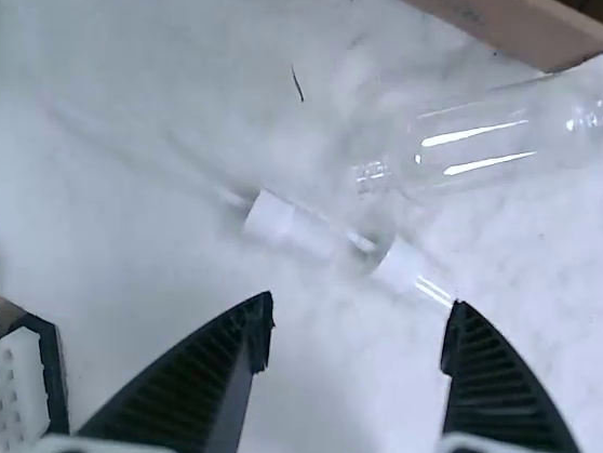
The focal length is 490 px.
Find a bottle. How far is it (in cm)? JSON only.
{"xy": [550, 123], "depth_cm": 22.2}
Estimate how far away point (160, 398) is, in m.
0.093
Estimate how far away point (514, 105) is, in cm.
22.2
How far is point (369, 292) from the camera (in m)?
0.241
